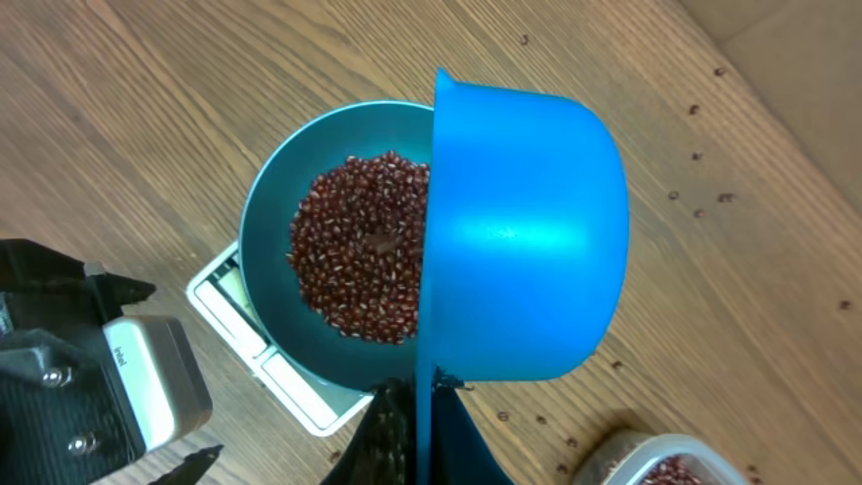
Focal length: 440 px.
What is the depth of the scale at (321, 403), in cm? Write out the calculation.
True span ≈ 15.2 cm
Edge pixels: (206, 265), (344, 422)
Span in the image = √((344 − 206)² + (422 − 265)²) = 209 px
Distance = focal length × true span ÷ span in the image = 440 × 15.2 ÷ 209 = 32.0 cm
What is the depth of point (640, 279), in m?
0.373
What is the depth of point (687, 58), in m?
0.389
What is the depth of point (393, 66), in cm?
35.4
